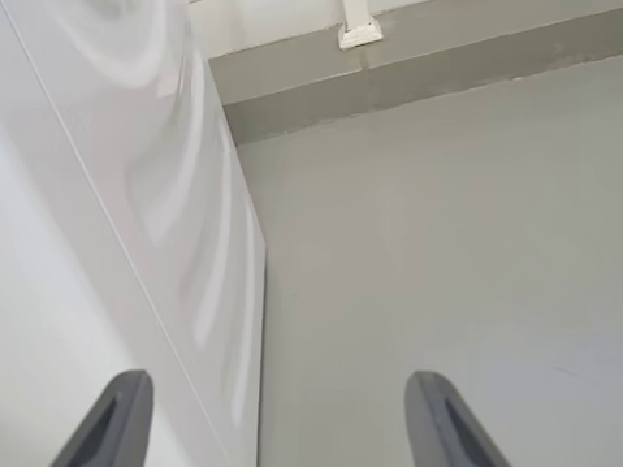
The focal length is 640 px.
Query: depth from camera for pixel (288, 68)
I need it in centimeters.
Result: 106.2cm
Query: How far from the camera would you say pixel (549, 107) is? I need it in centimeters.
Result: 92.2cm
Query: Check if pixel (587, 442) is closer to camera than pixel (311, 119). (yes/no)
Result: Yes
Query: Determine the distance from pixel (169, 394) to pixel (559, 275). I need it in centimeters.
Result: 43.4cm
